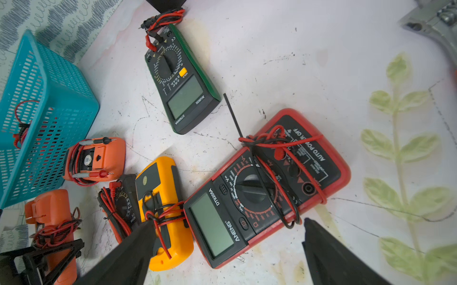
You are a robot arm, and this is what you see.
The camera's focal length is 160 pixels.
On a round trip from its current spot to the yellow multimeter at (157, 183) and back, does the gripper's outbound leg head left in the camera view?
yes
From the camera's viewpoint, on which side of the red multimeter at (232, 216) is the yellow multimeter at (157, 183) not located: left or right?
right
